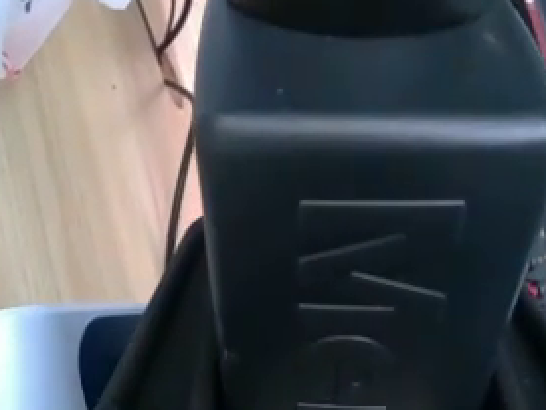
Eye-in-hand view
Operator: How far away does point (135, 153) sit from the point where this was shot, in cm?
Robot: Roughly 35.8 cm.
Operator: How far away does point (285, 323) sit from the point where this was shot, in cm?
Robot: Roughly 7.0 cm.
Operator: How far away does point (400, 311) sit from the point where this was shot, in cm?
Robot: Roughly 6.8 cm.
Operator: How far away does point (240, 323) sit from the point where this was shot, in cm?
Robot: Roughly 7.0 cm.
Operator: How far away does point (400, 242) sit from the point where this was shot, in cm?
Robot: Roughly 6.2 cm.
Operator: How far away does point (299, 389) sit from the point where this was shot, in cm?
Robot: Roughly 7.7 cm.
